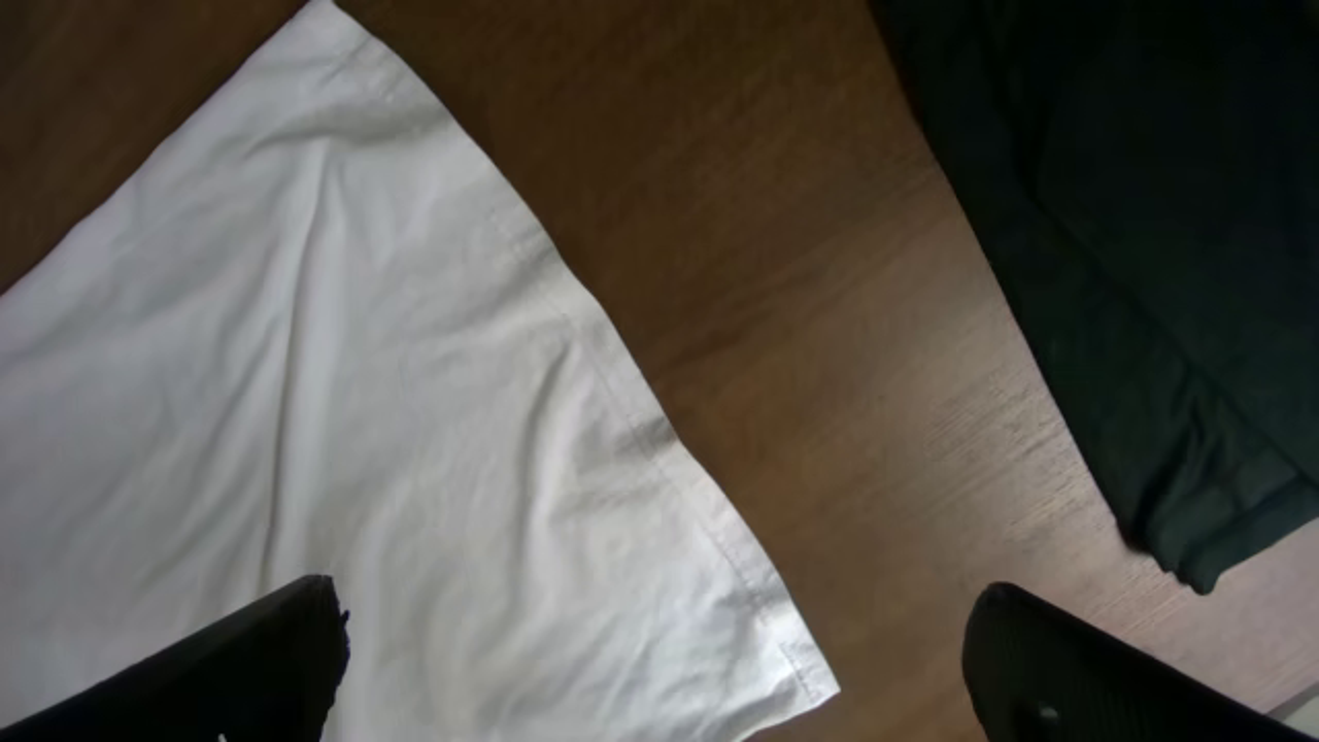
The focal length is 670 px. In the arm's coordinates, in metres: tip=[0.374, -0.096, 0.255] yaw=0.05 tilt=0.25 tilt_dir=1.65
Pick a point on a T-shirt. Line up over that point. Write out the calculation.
T-shirt: at (784, 660)
Going straight down, the gripper lands at: (660, 346)
Offset right in the image ~ 0.072 m
Offset up in the image ~ -0.183 m
Image right, in the arm's axes = (cos(yaw), sin(yaw)) = (cos(0.05), sin(0.05)) = (0.999, 0.050)
Image up, in the arm's axes = (-sin(yaw), cos(yaw)) = (-0.050, 0.999)
Move = offset right * image right + offset up * image up = 0.072 * (0.999, 0.050) + (-0.183) * (-0.050, 0.999) = (0.081, -0.179) m
Goal = tip + move = (0.374, -0.096) + (0.081, -0.179) = (0.455, -0.275) m
Distance to move = sqrt(0.081**2 + (-0.179)**2) = 0.196 m
Already lined up (within 0.02 m)? 0.196 >= 0.02, so no
